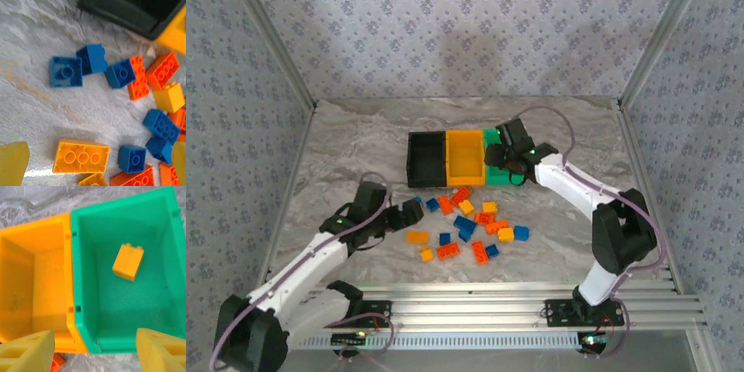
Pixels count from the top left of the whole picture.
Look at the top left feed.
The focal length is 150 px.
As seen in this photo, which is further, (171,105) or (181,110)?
(181,110)

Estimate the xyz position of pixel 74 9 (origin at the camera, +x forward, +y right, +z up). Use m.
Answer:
(0.189, -0.023, 0.104)

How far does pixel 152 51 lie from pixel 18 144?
24.3cm

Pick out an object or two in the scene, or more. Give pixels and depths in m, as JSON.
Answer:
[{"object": "red-orange brick", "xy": [162, 70], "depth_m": 0.236}, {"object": "blue square brick", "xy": [132, 157], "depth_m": 0.204}, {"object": "upturned yellow-orange flat brick", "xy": [81, 157], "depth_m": 0.175}]

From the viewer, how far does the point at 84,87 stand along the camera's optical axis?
0.195 meters

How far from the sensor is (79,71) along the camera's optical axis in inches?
6.58

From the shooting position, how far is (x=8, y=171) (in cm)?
7.6

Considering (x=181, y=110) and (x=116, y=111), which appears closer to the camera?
(x=116, y=111)

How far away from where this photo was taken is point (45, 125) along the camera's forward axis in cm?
17.2

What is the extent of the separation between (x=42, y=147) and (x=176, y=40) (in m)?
0.234

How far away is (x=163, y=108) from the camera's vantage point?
24.7 centimetres

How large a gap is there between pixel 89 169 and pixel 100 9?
0.598 feet

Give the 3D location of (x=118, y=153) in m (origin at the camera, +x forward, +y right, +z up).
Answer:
(0.218, 0.037, -0.088)

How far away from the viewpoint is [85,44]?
0.196 m

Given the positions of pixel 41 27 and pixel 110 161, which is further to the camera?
pixel 110 161

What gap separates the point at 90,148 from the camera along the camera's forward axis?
7.14 inches

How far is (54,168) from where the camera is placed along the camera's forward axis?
0.154m

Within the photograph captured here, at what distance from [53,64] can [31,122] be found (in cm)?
6.7
